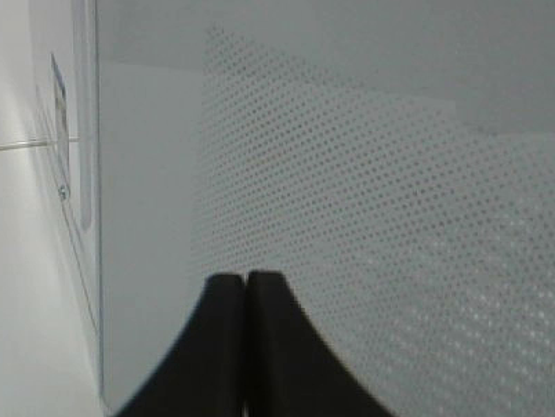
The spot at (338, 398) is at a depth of 82 mm.
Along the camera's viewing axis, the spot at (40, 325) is 356 mm out.
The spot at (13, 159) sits 462 mm from the camera.
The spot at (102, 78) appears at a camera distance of 205 mm.
